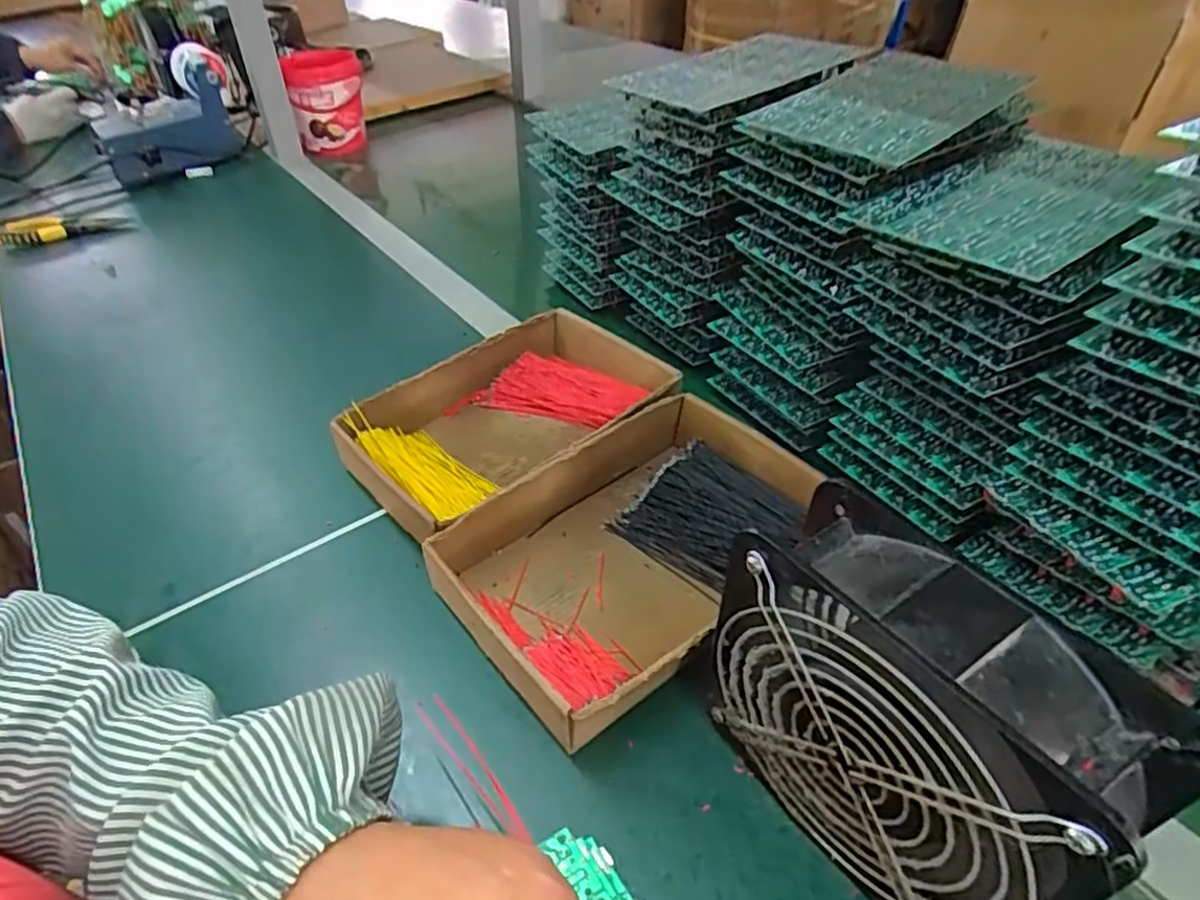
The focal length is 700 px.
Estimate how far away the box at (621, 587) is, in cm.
43.8
